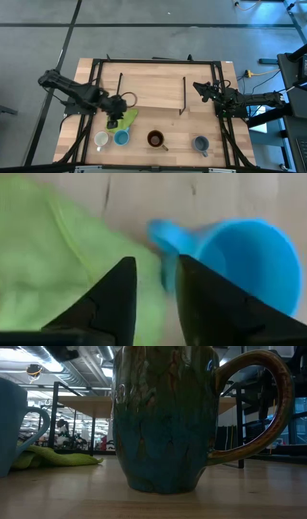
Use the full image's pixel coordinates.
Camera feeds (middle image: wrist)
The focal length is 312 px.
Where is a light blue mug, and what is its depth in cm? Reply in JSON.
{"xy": [244, 265], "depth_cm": 27.2}
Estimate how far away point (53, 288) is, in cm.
27.4
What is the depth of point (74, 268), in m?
0.274
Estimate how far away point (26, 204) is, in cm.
27.5
